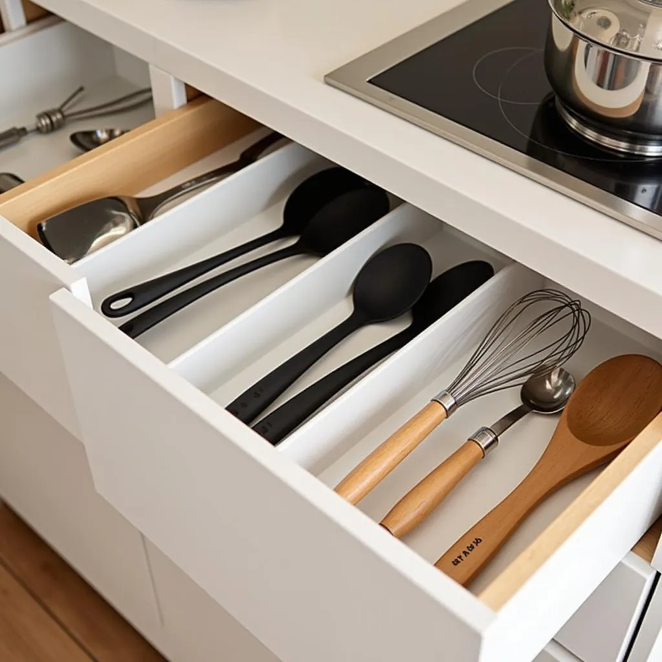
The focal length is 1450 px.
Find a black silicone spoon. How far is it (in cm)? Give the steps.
Position in the image: (290, 227)
Opposite edges: (105, 315), (359, 176)
Apparent size = √((359 − 105)² + (315 − 176)²) = 290 px
Real size ≈ 25.6 cm
Distance = focal length × real size / apparent size = 1450 × 25.6 / 290 = 128.0 cm
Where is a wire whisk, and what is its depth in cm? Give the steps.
Position in the image: (487, 374)
Opposite edges: (339, 493), (578, 300)
Apparent size = √((578 − 339)² + (493 − 300)²) = 307 px
Real size ≈ 24.8 cm
Distance = focal length × real size / apparent size = 1450 × 24.8 / 307 = 117.1 cm
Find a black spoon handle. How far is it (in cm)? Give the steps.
Position in the image: (178, 278)
Opposite edges: (101, 311), (285, 230)
Apparent size = √((285 − 101)² + (311 − 230)²) = 201 px
Real size ≈ 16.5 cm
Distance = focal length × real size / apparent size = 1450 × 16.5 / 201 = 119.0 cm
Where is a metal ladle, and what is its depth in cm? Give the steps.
Position in the image: (476, 449)
Opposite edges: (386, 529), (569, 373)
Apparent size = √((569 − 386)² + (529 − 373)²) = 240 px
Real size ≈ 17.8 cm
Distance = focal length × real size / apparent size = 1450 × 17.8 / 240 = 107.5 cm
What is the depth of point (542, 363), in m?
1.168
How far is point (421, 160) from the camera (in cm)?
109.8
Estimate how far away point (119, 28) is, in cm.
127.1
